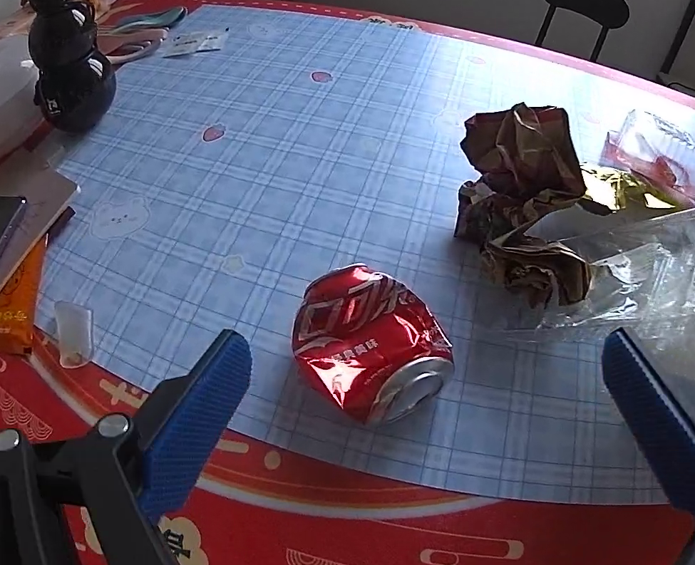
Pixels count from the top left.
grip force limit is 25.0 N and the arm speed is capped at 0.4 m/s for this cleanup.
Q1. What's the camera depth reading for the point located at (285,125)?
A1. 0.449 m

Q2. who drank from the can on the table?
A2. i can't tell who drank from it just from the photo.

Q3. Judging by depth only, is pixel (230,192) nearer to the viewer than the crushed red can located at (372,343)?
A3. no

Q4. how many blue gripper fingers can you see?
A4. two of them

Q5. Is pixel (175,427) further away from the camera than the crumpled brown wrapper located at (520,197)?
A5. no

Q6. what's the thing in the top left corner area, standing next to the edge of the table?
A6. it's a shiny black object made of rounded, stacked shapes.

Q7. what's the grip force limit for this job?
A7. the grip force limit is 25.0 N.

